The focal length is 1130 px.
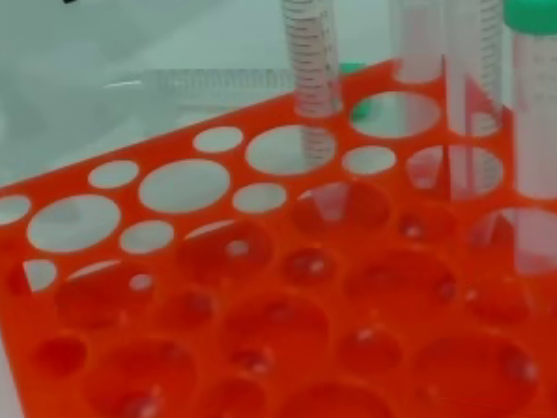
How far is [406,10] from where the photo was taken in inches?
14.12

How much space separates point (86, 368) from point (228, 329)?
39mm

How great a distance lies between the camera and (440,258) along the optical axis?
1.033 ft

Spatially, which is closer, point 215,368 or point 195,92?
point 215,368

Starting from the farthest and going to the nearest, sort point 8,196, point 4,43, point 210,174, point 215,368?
1. point 4,43
2. point 210,174
3. point 8,196
4. point 215,368

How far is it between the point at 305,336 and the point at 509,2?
10.1 cm

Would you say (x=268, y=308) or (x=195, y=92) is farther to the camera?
(x=195, y=92)

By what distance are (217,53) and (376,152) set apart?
0.192 metres

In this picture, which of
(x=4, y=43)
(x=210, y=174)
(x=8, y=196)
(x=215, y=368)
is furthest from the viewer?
(x=4, y=43)

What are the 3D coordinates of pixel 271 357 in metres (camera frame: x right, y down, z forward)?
(-0.002, 0.039, 0.303)

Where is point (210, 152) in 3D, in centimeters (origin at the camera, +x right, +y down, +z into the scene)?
(-2.1, -1.8, 35.4)

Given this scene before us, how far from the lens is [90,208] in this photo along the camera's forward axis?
0.444 metres

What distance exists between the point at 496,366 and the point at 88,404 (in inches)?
4.03

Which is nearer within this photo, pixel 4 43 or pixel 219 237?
pixel 219 237

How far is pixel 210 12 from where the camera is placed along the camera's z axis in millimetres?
568

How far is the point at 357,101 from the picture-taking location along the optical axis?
371mm

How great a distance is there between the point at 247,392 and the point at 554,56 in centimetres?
11.5

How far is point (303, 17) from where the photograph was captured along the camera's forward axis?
0.342 m

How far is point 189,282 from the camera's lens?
31.8cm

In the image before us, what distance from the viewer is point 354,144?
0.353 m

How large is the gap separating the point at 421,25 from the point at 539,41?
0.249ft

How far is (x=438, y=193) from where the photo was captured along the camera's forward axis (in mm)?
354

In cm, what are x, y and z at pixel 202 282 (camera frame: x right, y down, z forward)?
(-2.1, 2.1, 32.1)
